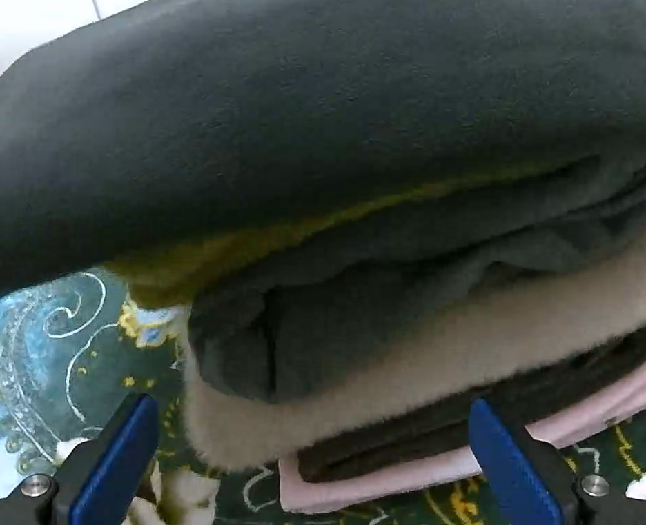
**Question:** What's the camera's distance to point (639, 201)? I need it in millimeters. Leave out the unit.
**Answer:** 165

**Question:** What's the camera's distance to point (550, 54)? I need it in millimeters. Leave out the unit.
**Answer:** 98

**Question:** What's the camera's distance to point (376, 180)? I need it in millimeters. Leave out the unit.
**Answer:** 105

**Question:** What's the camera's distance to point (268, 417)? I need it in millimeters. Leave out the unit.
**Answer:** 171

**Question:** What's the camera's distance to point (482, 90)? I need it in millimeters. Leave out the unit.
**Answer:** 98

